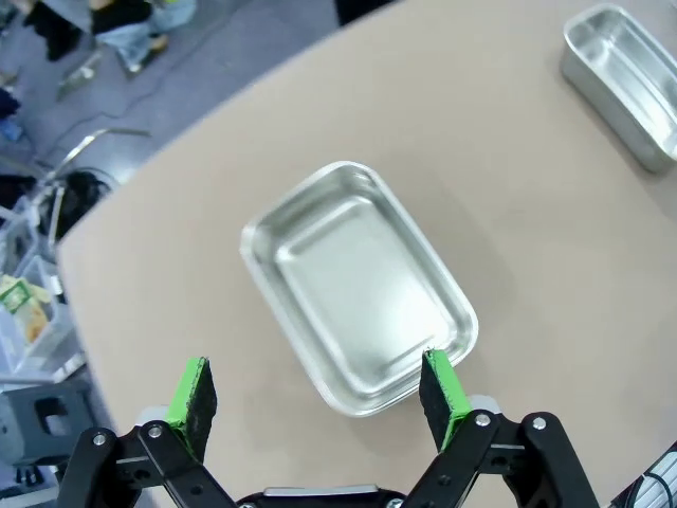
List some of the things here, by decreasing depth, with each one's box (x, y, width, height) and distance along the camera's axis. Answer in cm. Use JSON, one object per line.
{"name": "clear plastic bin", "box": [0, 197, 39, 79], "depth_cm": 153.0}
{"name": "clear plastic bin", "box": [0, 256, 74, 118], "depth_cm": 145.4}
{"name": "silver metal tray", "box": [241, 162, 237, 254], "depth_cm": 34.7}

